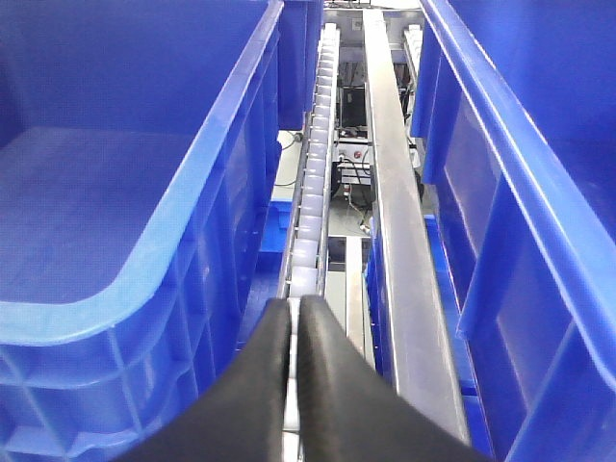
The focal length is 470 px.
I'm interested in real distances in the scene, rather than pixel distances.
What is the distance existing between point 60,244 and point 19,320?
0.29m

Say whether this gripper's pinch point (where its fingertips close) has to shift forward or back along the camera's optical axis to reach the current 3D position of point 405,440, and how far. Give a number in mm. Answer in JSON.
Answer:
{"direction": "back", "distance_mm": 58}

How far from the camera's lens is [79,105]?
0.54m

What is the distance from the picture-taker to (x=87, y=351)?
0.483 ft

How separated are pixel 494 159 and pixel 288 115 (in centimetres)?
33.7

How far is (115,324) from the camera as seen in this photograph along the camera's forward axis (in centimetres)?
13.9

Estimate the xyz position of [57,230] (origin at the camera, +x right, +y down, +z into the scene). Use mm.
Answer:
(-208, 18, 415)

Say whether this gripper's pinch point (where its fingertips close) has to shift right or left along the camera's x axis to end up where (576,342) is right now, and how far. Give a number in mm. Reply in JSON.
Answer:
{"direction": "right", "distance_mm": 91}

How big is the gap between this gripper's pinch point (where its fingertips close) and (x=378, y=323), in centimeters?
22.5

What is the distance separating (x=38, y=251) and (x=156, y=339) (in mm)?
281

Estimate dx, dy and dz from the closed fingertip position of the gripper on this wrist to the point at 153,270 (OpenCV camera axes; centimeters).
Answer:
(-4.7, -1.0, 3.4)

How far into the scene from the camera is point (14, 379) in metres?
0.15

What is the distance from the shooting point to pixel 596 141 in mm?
533

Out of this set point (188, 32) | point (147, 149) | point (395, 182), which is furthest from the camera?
point (147, 149)

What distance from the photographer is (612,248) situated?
159 mm

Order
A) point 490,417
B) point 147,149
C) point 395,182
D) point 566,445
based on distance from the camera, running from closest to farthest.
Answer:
point 566,445, point 490,417, point 395,182, point 147,149

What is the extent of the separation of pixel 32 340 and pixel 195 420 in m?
0.09

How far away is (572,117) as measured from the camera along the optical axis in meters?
0.52

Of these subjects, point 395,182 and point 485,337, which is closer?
point 485,337

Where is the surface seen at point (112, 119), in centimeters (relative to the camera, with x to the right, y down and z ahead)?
(-20.9, -10.2, 54.1)

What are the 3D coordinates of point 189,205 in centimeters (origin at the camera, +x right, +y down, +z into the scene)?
(-4.2, -0.2, 18.6)

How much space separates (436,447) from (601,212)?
0.45 meters

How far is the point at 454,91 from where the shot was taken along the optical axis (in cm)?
37.7

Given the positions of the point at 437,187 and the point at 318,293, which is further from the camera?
the point at 437,187

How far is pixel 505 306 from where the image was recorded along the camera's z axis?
0.25 meters

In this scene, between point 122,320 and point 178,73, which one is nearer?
point 122,320
